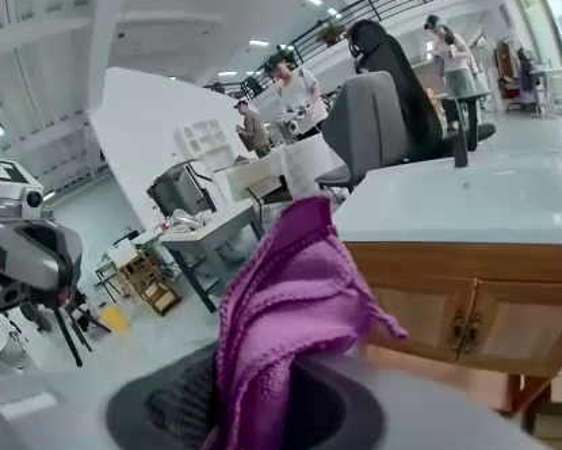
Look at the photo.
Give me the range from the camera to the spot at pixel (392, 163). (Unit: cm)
roughly 112.9 centimeters
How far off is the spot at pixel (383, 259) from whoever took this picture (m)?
roughly 0.503 meters
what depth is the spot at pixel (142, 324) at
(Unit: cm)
roughly 187.6 centimeters
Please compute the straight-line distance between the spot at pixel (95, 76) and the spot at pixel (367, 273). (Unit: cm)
roughly 299.7 centimeters
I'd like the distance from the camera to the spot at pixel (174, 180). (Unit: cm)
roughly 235.3 centimeters
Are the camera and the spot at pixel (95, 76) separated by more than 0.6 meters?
yes
